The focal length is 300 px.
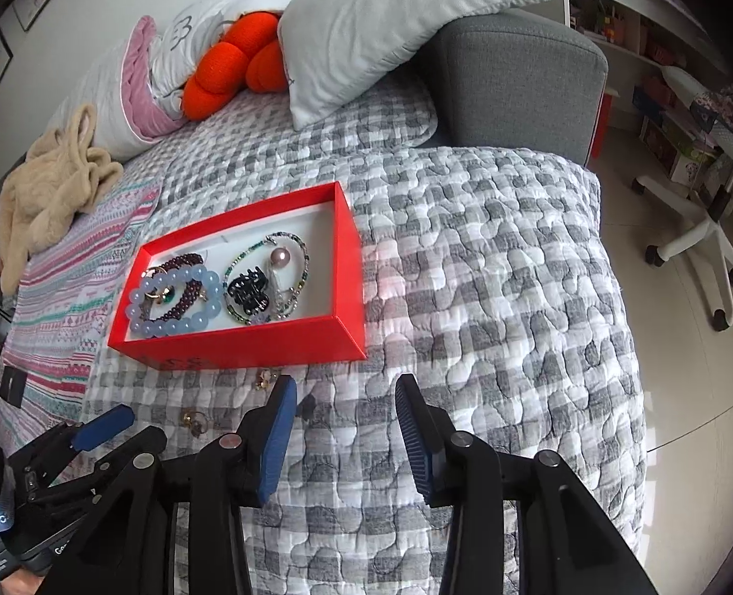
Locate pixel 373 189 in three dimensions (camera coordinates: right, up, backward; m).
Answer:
(0.006, 0.092, -0.247)

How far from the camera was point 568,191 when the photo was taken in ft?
0.709

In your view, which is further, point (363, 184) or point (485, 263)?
point (363, 184)

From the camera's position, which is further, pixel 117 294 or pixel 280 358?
pixel 117 294

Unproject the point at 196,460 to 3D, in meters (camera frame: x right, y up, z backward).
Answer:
(-0.044, -0.042, -0.061)

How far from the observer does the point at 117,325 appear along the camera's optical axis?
167mm

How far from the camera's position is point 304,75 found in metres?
0.295

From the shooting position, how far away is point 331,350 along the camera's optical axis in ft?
0.527

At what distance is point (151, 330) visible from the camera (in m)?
0.160

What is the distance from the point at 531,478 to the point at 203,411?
19.8cm

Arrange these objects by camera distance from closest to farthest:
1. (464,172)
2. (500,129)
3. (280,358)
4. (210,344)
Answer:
1. (210,344)
2. (280,358)
3. (464,172)
4. (500,129)

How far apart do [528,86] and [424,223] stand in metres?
0.199

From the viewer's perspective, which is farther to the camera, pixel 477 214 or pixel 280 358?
pixel 477 214

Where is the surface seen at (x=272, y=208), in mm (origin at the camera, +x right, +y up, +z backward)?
(-61, 59, -186)

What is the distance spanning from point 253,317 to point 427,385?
0.104 metres

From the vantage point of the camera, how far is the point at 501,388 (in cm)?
15.1

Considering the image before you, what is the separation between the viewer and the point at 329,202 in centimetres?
18.2

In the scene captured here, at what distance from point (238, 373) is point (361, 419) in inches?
3.61

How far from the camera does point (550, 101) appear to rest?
0.221 metres

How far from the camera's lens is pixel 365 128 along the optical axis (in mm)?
332

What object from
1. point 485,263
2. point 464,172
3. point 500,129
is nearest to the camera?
point 485,263

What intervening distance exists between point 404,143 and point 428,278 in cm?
20.4

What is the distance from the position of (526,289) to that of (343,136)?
28.1 cm
